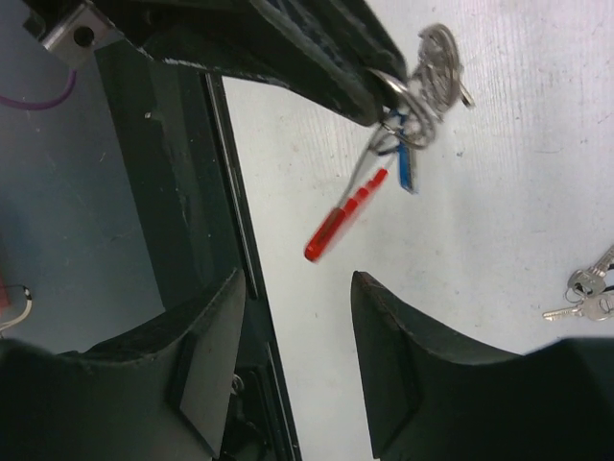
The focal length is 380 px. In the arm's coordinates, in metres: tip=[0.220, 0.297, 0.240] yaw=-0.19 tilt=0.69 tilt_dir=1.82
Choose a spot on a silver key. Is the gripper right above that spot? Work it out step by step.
Silver key: at (591, 279)
Where the gripper would land: (383, 190)
Error right in the image: about 0.182 m
Error up in the image: about -0.066 m
Image right, in the arm's axes = (cos(yaw), sin(yaw)) = (cos(-0.19), sin(-0.19)) = (0.982, -0.189)
Image up, in the arm's axes = (-sin(yaw), cos(yaw)) = (0.189, 0.982)
Move = error right * image right + error up * image up = 0.182 * (0.982, -0.189) + (-0.066) * (0.189, 0.982) = (0.166, -0.099) m
Goal = tip + move = (0.220, 0.297) + (0.166, -0.099) = (0.386, 0.198) m
Distance to move = sqrt(0.166^2 + (-0.099)^2) = 0.193 m
Lined up (within 0.02 m)? 0.193 >= 0.02, so no
